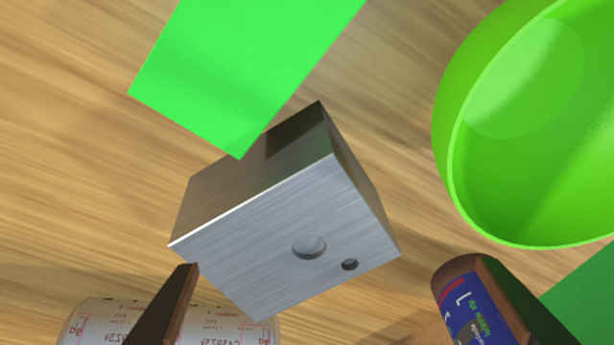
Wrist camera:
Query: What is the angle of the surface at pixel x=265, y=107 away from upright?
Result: 90 deg.
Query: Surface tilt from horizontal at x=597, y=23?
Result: 42 deg.
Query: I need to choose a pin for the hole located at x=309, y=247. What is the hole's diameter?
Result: 16 millimetres.
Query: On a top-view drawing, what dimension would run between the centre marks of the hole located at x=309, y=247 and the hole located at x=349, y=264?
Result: 22 millimetres.
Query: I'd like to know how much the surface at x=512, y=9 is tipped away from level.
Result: 83 deg.
